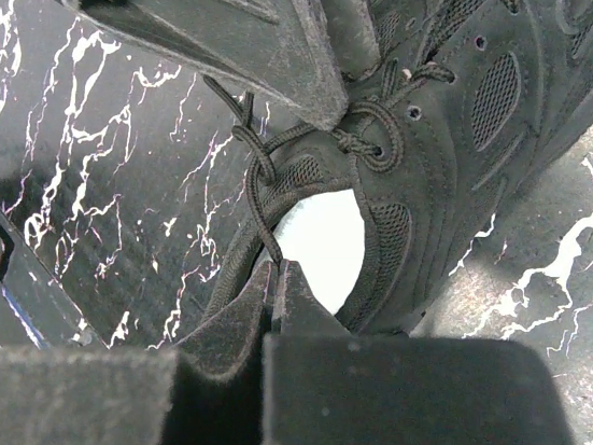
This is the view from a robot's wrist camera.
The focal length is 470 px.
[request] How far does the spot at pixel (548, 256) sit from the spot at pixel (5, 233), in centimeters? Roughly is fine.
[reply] 46
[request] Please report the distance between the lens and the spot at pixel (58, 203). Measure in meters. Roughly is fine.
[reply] 0.40
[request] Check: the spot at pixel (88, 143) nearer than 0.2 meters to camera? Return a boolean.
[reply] False
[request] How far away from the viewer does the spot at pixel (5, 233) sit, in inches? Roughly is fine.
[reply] 18
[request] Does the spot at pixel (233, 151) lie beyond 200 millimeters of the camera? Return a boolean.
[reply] True
